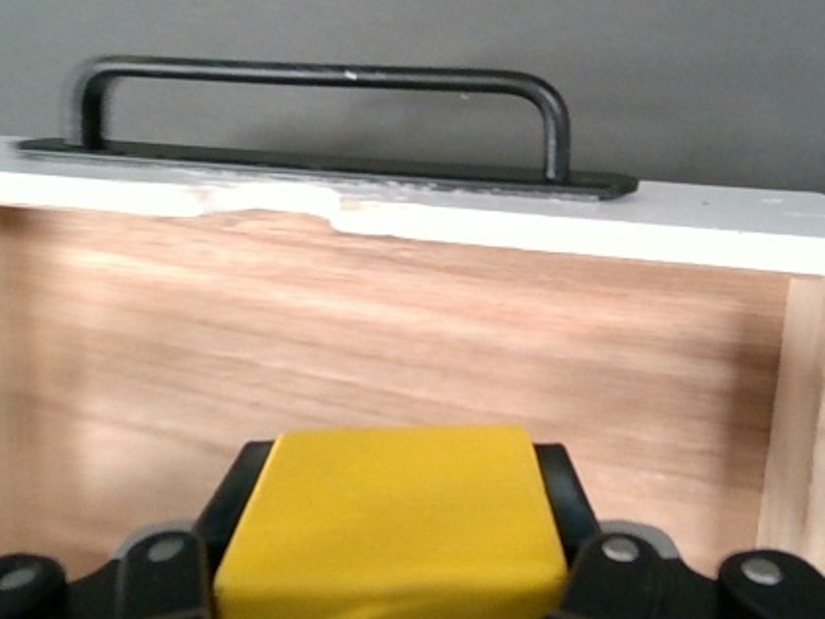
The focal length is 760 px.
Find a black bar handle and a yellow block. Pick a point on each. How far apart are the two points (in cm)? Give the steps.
Black bar handle: at (87, 101), depth: about 25.7 cm
Yellow block: at (392, 558), depth: about 10.7 cm
Offset across the image: about 14.3 cm
Depth offset = 25.7 - 10.7 = 15.0 cm
Distance = sqrt(offset across the image^2 + depth offset^2) = sqrt(14.3^2 + 15.0^2) = 20.7 cm
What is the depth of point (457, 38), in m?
0.361
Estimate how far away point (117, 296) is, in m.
0.297
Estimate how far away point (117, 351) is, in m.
0.302
